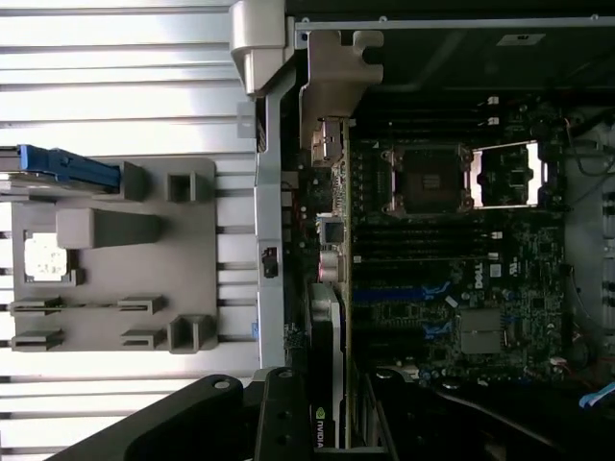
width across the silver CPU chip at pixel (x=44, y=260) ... 1.8 inches.
